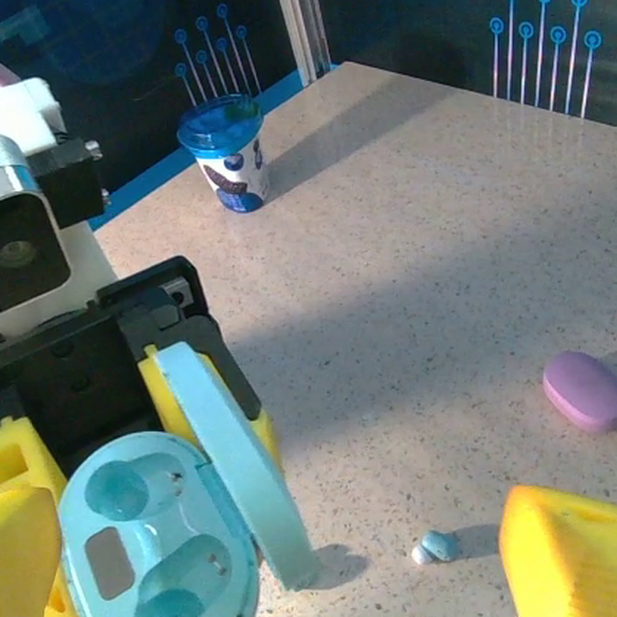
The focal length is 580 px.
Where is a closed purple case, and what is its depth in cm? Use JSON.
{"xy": [588, 390], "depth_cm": 38.6}
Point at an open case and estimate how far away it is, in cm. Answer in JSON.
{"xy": [158, 554], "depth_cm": 12.9}
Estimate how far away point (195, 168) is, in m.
0.778
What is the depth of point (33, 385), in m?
0.178
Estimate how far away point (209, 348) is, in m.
0.173
